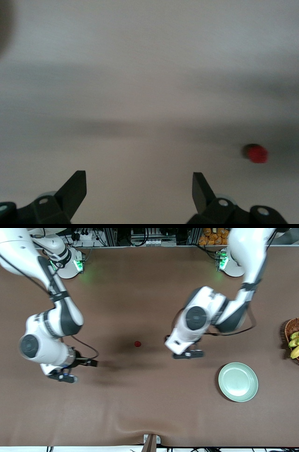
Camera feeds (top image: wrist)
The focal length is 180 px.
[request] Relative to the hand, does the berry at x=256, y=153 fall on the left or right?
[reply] Right
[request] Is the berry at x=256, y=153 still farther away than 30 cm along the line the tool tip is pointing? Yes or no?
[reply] No
